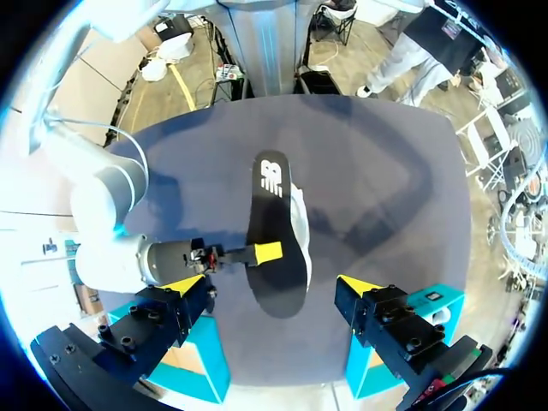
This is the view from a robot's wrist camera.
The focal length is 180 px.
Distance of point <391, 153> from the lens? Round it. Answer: Approximately 44 centimeters.
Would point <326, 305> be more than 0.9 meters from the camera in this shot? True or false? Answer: false
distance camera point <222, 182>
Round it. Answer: Close to 47 centimeters.
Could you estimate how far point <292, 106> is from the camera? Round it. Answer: I'd say 46 centimeters.
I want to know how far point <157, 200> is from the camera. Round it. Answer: Somewhere near 48 centimeters.
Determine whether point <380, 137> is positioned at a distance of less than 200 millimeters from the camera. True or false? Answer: false
